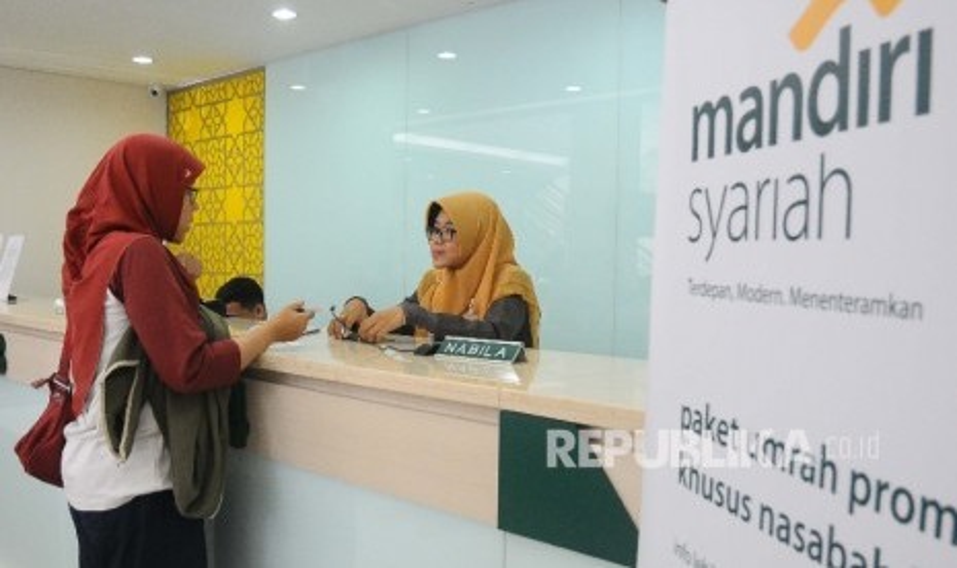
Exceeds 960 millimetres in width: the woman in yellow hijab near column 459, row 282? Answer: no
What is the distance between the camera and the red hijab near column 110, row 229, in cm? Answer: 291.7 centimetres from the camera.
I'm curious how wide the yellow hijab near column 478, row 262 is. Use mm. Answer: About 328 millimetres, judging by the image.
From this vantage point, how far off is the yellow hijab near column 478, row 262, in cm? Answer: It's 405.7 centimetres away.
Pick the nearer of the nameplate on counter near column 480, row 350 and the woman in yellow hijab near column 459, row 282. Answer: The nameplate on counter is closer to the camera.
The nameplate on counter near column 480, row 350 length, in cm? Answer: Maybe 20.7 centimetres.
